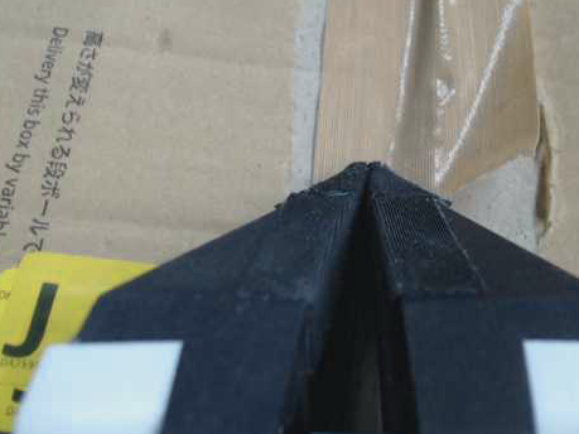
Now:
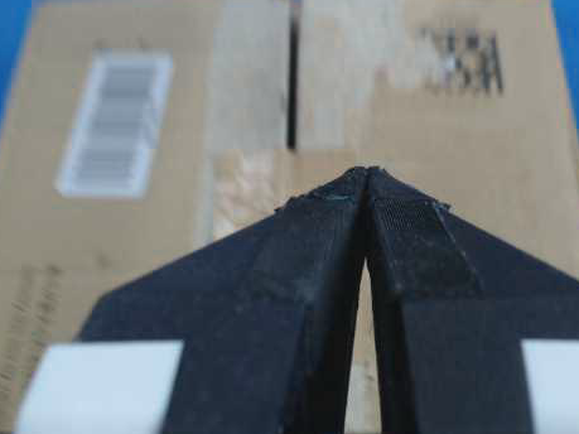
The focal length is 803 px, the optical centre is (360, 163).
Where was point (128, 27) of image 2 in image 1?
out of view
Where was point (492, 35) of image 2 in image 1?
out of view
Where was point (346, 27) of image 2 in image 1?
out of view
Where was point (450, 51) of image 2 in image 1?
out of view
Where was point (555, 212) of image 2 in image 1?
out of view
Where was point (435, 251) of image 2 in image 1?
on the gripper
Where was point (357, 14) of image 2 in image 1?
out of view
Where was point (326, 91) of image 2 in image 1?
out of view
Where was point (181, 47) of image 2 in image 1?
out of view
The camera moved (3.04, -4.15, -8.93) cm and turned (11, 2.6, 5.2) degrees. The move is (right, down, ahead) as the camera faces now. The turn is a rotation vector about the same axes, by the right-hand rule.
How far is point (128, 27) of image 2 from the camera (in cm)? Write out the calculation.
Match in image 1: out of view, so can't triangulate
Depth ~ 31.2 cm
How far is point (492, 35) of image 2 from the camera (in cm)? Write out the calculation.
Match in image 1: out of view, so can't triangulate
Depth ~ 30.8 cm
